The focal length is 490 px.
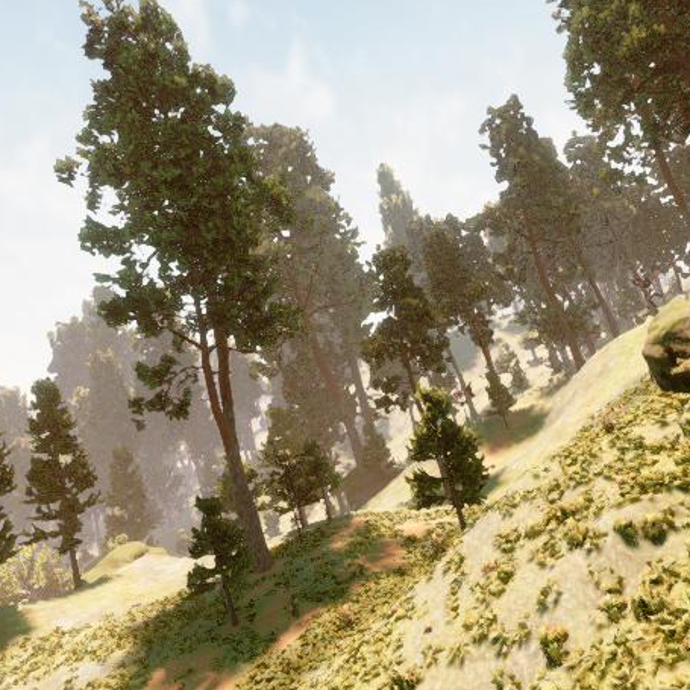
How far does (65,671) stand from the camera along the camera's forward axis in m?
27.6

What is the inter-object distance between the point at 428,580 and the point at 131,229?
92.6 ft

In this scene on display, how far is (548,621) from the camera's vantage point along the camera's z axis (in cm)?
1016

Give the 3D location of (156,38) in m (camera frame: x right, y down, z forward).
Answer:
(-15.22, -25.07, 38.68)

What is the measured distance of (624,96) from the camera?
39.0 meters

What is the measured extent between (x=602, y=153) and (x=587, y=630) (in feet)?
188

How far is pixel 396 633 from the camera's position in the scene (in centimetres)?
1498

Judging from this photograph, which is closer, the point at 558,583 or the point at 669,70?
the point at 558,583

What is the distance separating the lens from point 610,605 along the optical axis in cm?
919

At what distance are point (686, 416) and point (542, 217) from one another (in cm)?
5405

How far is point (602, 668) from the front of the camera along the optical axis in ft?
27.5

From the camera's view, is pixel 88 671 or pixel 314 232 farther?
pixel 314 232

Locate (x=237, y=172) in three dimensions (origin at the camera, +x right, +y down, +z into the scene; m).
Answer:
(-7.32, -12.04, 33.18)

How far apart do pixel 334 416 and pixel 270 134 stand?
4625 centimetres

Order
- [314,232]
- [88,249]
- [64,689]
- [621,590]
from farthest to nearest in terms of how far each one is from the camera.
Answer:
1. [314,232]
2. [88,249]
3. [64,689]
4. [621,590]

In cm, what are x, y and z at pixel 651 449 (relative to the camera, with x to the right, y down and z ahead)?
(796, 267, 1220)

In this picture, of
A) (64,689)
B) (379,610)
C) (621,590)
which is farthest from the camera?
(64,689)

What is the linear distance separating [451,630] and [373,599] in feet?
35.3

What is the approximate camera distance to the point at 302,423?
74381 millimetres

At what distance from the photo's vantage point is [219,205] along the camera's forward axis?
32.6 meters

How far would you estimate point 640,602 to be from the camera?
867 cm

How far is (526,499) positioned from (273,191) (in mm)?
27916

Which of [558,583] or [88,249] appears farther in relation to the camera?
[88,249]
